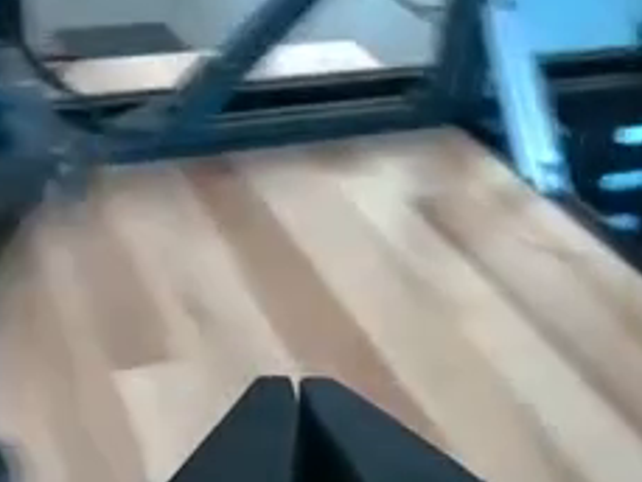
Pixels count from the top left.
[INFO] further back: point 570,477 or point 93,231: point 93,231
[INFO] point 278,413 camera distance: 9 cm
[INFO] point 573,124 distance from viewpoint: 76 cm
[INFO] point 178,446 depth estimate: 40 cm
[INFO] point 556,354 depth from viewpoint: 48 cm
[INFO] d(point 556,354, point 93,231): 27 cm
